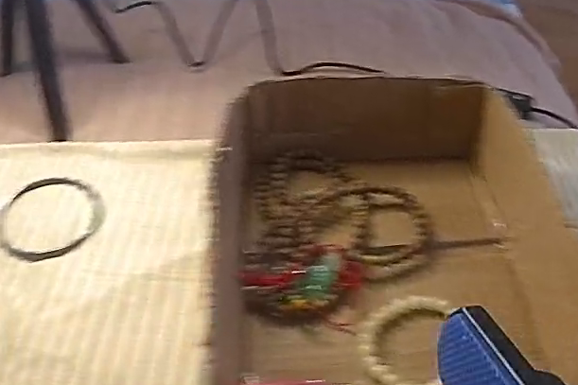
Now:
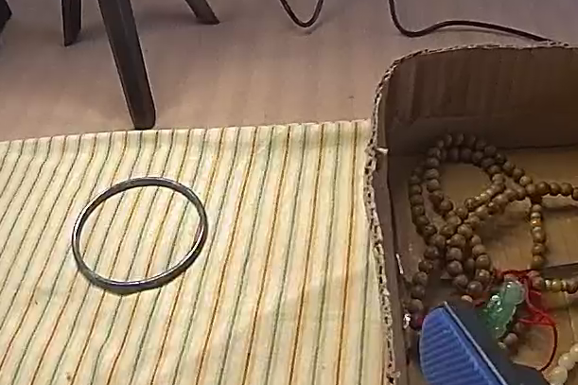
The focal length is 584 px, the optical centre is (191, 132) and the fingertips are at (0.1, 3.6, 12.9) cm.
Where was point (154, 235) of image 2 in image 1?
[59, 219]
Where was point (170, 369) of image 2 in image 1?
[64, 313]
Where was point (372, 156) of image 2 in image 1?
[215, 158]
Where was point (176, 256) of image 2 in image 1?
[75, 234]
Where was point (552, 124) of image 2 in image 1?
[388, 140]
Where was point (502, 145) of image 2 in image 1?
[343, 157]
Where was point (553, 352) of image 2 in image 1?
[367, 310]
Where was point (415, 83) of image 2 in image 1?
[265, 106]
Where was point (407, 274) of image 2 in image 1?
[244, 247]
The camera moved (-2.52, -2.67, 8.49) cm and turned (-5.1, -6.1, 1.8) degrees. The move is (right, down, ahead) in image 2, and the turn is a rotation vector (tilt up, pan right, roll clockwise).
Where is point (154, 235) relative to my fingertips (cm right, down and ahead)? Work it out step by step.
Match in image 1: (59, 219)
Lens distortion: small
With the camera's turn undone = (59, 219) rotated by (5.1, 6.1, -1.8) degrees = (126, 168)
Shift in y = 168 − 235 = -67 px
Pixels from centre = 168 − 132 = 36 px
Depth = (focal length × move down − pixels from centre × move ahead) / shift = (584 × (-2.67) − 36 × 8.49) / (-67) = (-1559.28 − 305.64) / (-67) = -1864.92 / (-67) = 27.8 cm
Right of the camera = (x − centre x) × depth / focal length = (154 − 191) × 27.8 / 584 = -1.8 cm
Down from the camera = (y − centre y) × depth / focal length = (235 − 132) × 27.8 / 584 = 4.9 cm
Offset = (right, down, depth) − fingertips = (-1.8, 4.9, 27.8) − (0.1, 3.6, 12.9) = (-1.9, 1.3, 14.9) cm
Between the fingers? no
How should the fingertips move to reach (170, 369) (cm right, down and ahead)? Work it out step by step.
Match in image 1: (64, 313)
Lens distortion: noticeable, but triangulation still works here
With the camera's turn undone = (64, 313) rotated by (5.1, 6.1, -1.8) degrees = (135, 258)
Shift in y = 258 − 369 = -111 px
Pixels from centre = 258 − 132 = 126 px
Depth = (focal length × move down − pixels from centre × move ahead) / shift = (584 × (-2.67) − 126 × 8.49) / (-111) = (-1559.28 − 1069.74) / (-111) = -2629.02 / (-111) = 23.7 cm
Right of the camera ≈ -0.9 cm
Down from the camera ≈ 10.2 cm
Offset = (right, down, depth) − fingertips = (-0.9, 10.2, 23.7) − (0.1, 3.6, 12.9) = (-1.0, 6.6, 10.8) cm
Between the fingers? no
